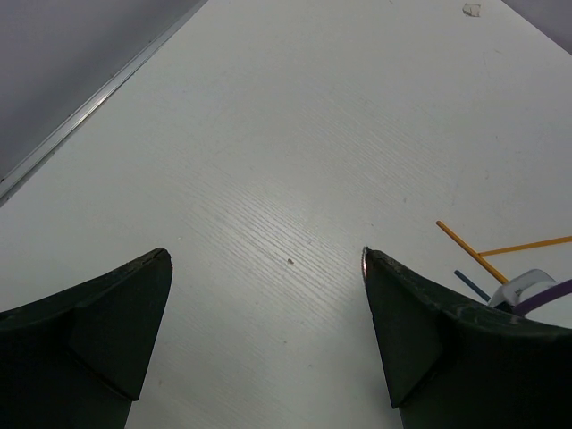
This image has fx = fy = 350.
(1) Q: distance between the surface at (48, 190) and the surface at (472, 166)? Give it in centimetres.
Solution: 47.0
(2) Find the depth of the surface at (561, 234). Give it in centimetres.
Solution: 43.4
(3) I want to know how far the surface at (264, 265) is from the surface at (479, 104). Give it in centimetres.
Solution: 35.1
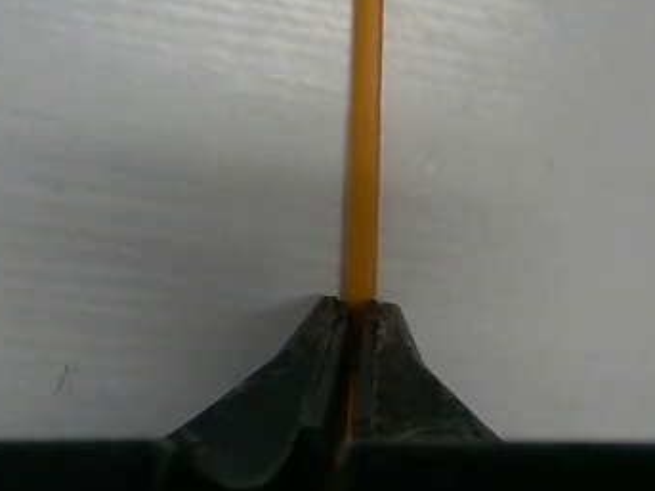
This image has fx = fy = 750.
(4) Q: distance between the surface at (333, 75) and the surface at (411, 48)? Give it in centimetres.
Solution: 1.6
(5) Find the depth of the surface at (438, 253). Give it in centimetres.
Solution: 15.0
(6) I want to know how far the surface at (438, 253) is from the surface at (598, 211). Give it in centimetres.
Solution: 3.5
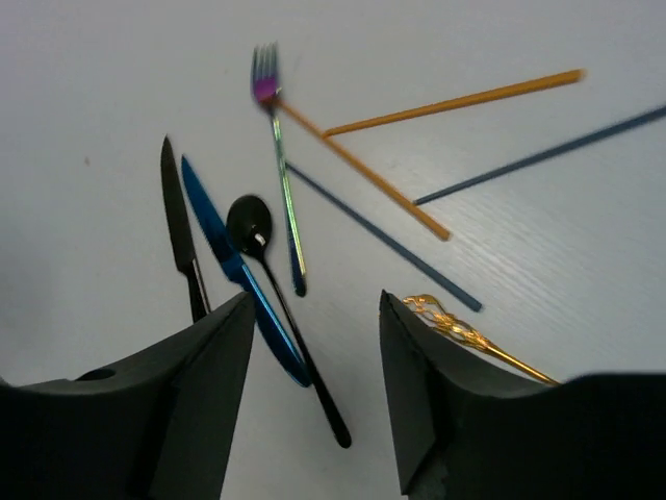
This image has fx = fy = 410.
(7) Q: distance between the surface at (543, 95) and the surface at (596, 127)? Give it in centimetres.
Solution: 4.3
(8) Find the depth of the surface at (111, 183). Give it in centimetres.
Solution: 36.4
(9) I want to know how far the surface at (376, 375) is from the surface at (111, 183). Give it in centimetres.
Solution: 28.4
